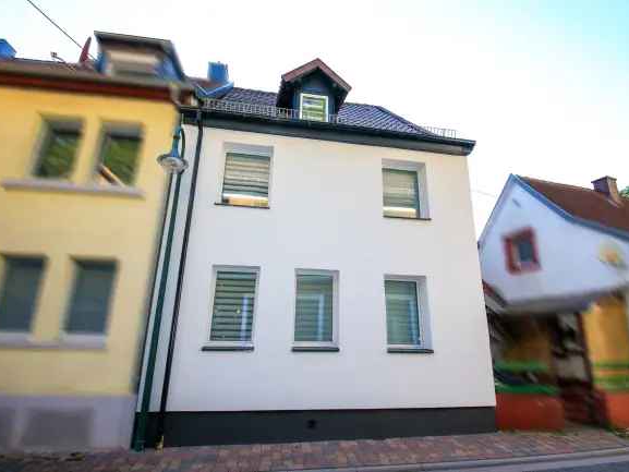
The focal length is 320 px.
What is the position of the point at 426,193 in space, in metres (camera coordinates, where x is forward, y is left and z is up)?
(7.82, -2.81, 1.07)

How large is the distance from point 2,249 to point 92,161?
227cm

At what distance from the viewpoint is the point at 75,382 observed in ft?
18.9

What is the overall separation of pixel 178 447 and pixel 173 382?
106 centimetres

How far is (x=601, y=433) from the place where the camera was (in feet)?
21.0

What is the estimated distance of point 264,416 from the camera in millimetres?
5823

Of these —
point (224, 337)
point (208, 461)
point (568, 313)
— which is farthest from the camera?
point (568, 313)

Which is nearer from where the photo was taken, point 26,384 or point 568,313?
point 26,384

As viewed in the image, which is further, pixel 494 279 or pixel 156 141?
pixel 494 279

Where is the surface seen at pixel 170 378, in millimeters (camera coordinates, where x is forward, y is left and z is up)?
(5855, 2584, -2573)

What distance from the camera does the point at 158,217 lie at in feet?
21.9

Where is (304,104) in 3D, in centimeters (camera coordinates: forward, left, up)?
(851, 24, 353)

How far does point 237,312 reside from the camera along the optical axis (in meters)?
6.46

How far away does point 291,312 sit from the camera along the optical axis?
641 centimetres

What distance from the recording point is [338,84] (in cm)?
863

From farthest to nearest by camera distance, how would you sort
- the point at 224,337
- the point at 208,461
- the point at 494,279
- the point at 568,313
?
the point at 494,279
the point at 568,313
the point at 224,337
the point at 208,461

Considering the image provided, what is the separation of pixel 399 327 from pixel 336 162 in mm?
4038

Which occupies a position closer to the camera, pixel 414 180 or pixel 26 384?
pixel 26 384

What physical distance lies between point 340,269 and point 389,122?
518 cm

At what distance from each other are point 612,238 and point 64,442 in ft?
44.4

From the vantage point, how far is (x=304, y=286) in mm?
6822

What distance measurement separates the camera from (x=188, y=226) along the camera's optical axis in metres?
6.59

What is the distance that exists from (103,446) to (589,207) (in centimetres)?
1546
